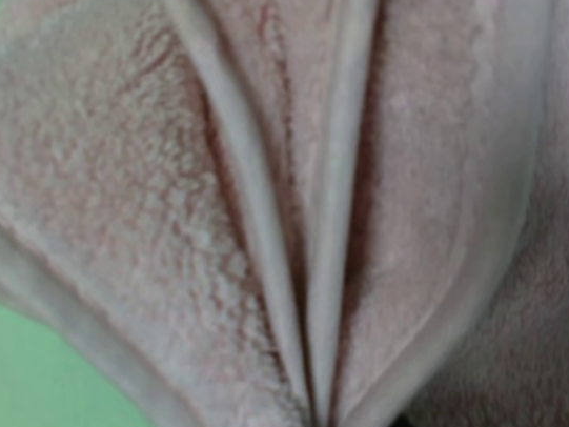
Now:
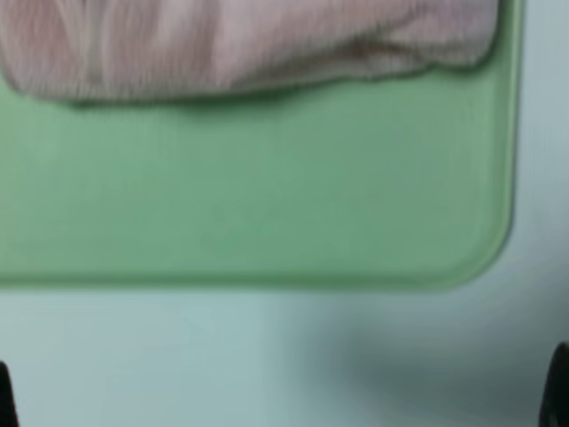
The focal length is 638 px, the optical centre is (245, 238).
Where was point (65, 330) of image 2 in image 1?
out of view
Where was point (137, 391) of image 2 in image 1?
out of view
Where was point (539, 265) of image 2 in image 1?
out of view
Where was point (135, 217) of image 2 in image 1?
out of view
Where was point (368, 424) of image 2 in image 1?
out of view
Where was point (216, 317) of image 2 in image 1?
out of view
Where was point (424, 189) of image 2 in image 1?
out of view
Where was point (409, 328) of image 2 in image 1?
out of view
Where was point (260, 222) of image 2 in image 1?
out of view
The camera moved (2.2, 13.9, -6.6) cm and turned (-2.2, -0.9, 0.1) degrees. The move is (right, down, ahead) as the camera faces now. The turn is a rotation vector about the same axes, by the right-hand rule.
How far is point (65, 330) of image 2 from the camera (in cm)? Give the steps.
Same point in image 1: out of view, so can't triangulate
Depth ≈ 30.4 cm
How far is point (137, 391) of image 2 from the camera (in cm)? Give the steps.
Same point in image 1: out of view, so can't triangulate
Depth ≈ 30.5 cm
